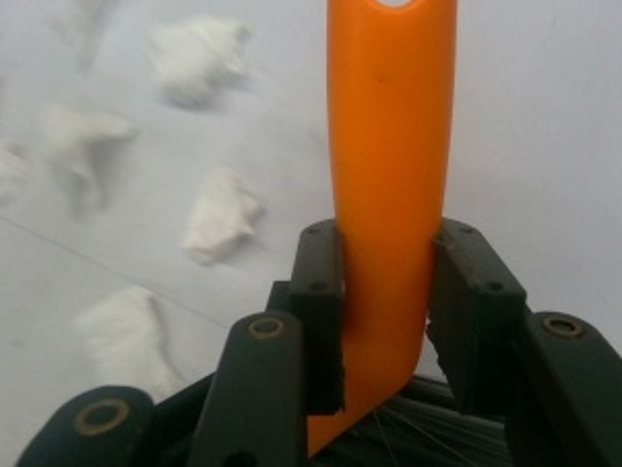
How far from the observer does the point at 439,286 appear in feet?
0.31

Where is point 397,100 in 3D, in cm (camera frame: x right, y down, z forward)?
(1.6, -2.5, 8.2)

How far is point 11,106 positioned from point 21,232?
7.2 centimetres

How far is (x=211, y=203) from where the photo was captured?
0.613 ft

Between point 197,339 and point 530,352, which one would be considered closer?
point 530,352

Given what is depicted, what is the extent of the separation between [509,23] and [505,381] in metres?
0.16

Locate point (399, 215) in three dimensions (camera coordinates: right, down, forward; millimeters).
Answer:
(18, -4, 90)

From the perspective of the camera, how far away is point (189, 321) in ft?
0.62

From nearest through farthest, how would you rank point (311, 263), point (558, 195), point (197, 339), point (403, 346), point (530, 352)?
point (530, 352) → point (311, 263) → point (403, 346) → point (558, 195) → point (197, 339)

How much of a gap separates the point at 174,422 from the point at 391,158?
0.06m

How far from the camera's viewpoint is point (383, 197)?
89mm

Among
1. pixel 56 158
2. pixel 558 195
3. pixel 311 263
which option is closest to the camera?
pixel 311 263

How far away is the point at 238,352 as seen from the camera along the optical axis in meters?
0.07

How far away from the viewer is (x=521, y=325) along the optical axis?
0.07 meters

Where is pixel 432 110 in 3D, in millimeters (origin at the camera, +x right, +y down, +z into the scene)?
(23, -23, 84)

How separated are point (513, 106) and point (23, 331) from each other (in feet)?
0.77

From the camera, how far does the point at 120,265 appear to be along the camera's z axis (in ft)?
0.67

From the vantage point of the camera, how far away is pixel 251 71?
0.21m

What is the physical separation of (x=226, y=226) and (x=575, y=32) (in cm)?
15.7

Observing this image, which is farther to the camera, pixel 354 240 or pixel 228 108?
pixel 228 108

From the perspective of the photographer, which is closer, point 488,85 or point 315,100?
point 488,85

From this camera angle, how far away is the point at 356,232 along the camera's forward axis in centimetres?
9.4

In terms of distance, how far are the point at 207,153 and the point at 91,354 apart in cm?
10.0
